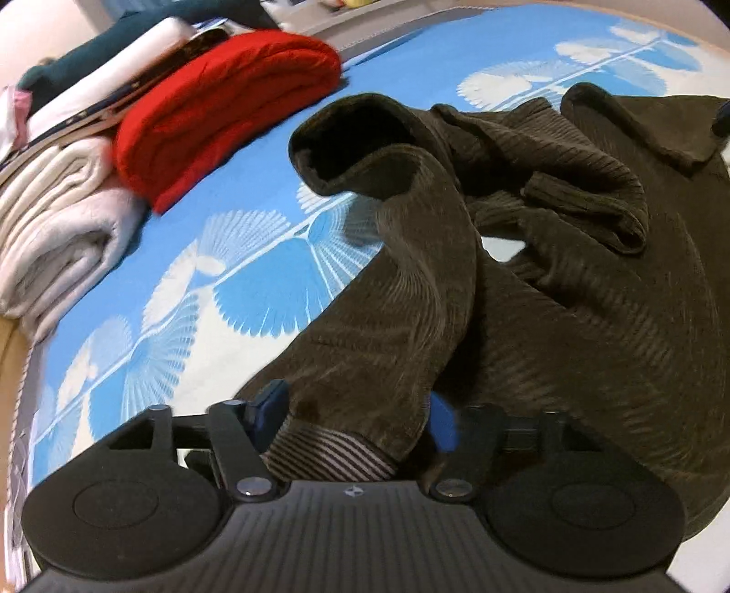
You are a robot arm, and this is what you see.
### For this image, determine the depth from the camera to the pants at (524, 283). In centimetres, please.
It's roughly 19.9 centimetres from the lens.

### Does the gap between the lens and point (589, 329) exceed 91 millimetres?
yes

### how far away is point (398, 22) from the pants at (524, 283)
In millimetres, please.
Roughly 1388 millimetres.

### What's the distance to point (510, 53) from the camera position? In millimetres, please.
Maybe 525 millimetres.

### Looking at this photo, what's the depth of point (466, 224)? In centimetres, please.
19.5 centimetres.

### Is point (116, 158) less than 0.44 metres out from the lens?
no

